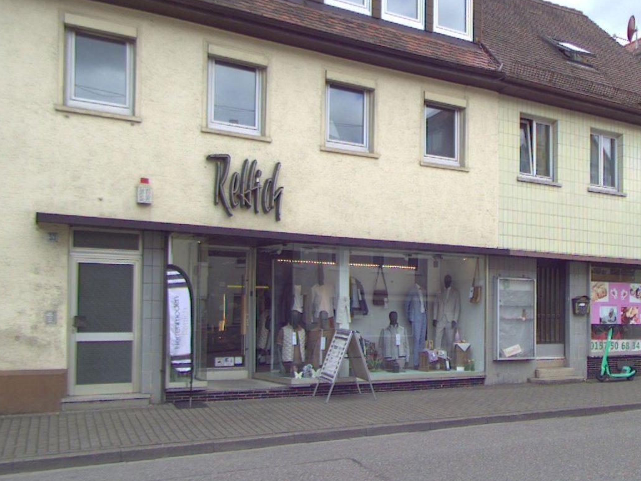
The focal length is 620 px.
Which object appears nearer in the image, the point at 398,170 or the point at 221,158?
the point at 221,158

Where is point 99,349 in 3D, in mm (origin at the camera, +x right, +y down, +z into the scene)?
(-3222, 1562, 9387)

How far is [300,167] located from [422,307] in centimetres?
411

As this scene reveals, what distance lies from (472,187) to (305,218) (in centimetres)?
360

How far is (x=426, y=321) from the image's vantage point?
12976 millimetres

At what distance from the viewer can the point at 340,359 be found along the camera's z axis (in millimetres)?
10687

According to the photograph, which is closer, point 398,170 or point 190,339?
point 190,339

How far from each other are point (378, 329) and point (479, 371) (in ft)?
7.09

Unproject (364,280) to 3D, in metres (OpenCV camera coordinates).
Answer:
(0.90, 0.77, 12.49)

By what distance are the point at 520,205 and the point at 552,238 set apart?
109 cm

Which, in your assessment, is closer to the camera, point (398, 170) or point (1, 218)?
point (1, 218)

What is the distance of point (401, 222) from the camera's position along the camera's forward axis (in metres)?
11.4

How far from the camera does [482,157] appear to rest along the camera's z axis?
1219 cm

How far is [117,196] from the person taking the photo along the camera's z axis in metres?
9.52

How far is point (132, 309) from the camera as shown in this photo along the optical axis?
9.58 m

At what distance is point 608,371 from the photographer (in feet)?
41.5

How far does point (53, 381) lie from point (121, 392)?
90 centimetres

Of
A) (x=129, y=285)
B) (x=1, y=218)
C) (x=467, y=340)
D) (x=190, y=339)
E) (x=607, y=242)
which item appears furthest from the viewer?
(x=607, y=242)

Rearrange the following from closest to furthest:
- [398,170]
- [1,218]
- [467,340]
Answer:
[1,218], [398,170], [467,340]

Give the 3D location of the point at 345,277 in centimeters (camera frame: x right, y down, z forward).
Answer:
(50, 68, 1200)

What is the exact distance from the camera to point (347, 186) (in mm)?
10971

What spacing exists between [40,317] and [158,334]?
159 centimetres

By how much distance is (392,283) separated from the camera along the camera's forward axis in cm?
1269
